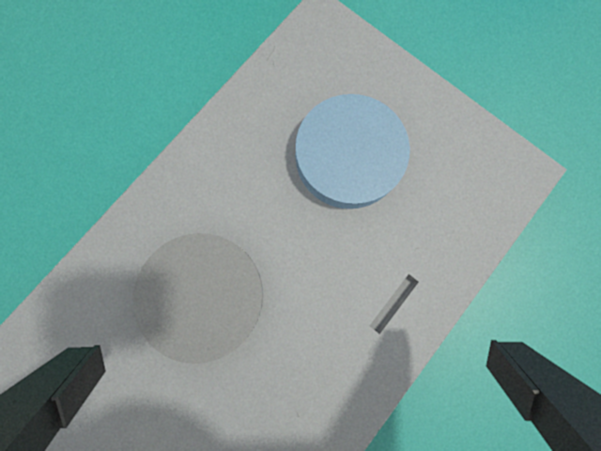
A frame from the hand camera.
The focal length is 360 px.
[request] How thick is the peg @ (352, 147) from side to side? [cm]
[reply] 4.4 cm
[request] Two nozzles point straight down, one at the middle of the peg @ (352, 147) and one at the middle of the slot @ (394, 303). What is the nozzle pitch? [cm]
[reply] 6.1 cm
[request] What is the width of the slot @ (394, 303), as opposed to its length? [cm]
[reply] 0.5 cm
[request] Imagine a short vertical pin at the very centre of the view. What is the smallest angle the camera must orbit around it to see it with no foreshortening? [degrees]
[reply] 81°
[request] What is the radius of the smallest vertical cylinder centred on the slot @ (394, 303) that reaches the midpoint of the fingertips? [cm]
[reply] 4.0 cm
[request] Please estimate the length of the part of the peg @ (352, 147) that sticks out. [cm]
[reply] 1.1 cm
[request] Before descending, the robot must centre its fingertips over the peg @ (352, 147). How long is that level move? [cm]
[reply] 7.3 cm
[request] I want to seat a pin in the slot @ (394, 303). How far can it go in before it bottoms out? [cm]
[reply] 0.5 cm
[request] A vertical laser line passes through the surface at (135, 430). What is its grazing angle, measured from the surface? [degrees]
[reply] 90°
